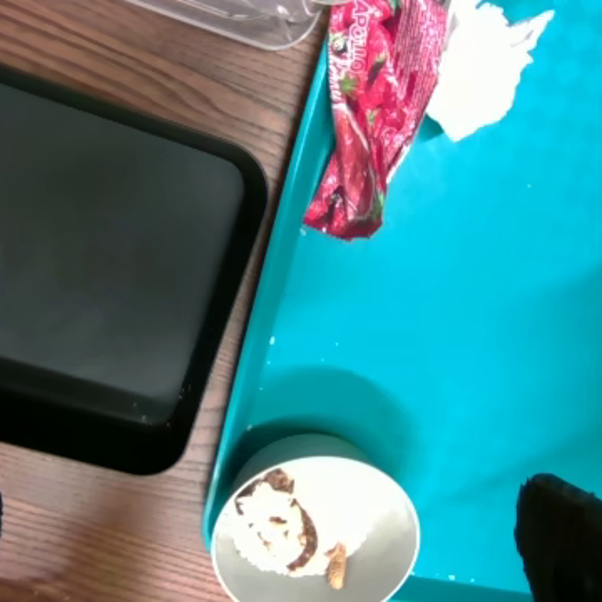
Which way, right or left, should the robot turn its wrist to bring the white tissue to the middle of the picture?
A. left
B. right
B

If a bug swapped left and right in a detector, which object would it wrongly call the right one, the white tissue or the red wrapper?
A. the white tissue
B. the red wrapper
B

